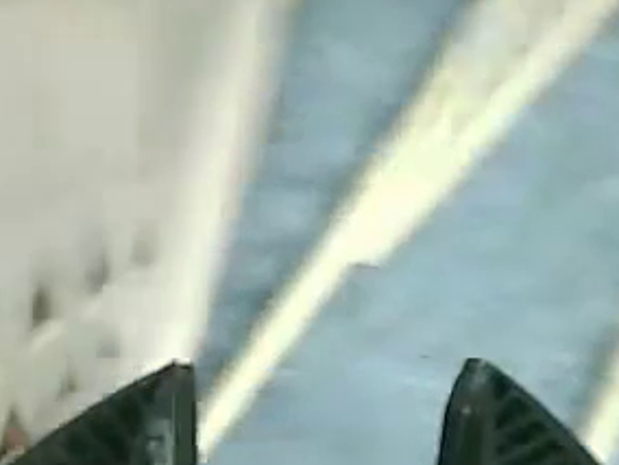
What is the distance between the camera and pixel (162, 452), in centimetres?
It's roughly 11.6 cm from the lens.
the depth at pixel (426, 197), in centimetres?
The depth is 19.0 cm.
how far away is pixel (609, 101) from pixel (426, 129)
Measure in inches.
The distance is about 1.4 in.
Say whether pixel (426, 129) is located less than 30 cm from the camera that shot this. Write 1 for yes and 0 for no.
1
